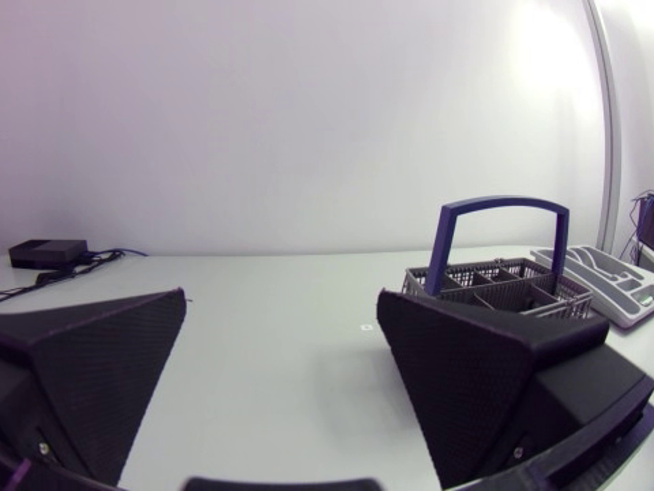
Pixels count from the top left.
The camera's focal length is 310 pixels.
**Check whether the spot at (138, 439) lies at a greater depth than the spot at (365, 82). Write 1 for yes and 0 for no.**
0

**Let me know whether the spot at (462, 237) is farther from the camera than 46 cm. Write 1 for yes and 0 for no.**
1

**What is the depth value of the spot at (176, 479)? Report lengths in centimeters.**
18.3

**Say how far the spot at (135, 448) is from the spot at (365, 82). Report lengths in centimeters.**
85.0

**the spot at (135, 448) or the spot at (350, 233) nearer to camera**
spot at (135, 448)

